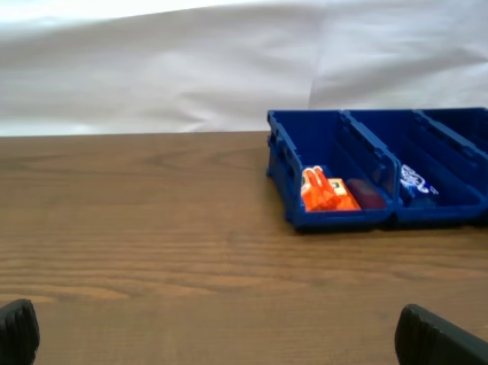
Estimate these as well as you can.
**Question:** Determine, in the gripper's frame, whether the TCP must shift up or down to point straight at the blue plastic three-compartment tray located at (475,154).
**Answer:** In the tool frame, the vertical direction toward the blue plastic three-compartment tray located at (475,154) is down.

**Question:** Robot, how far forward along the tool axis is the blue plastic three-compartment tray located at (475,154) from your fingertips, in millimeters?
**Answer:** The fingertips would draw level with the blue plastic three-compartment tray located at (475,154) after a forward move of 299 mm.

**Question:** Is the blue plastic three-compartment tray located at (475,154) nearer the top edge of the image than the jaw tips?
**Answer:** Yes.

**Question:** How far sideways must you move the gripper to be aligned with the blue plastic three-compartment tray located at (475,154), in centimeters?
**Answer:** The arm's lateral step to align the jaws with the blue plastic three-compartment tray located at (475,154) is 25.3 cm to the right.

